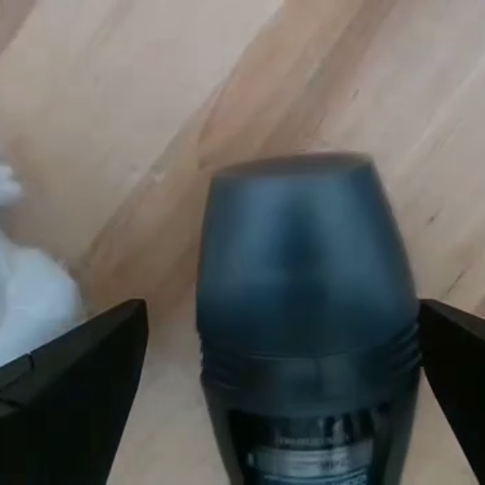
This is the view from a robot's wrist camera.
**How far do the fingertips need to slide left or right to match up with the grey tube at pixel (305, 317)?**
right: 0.1 centimetres

**In the gripper's frame of reference, is the grey tube at pixel (305, 317) up or down from the jaws' axis, and how much?**
up: 1.7 centimetres

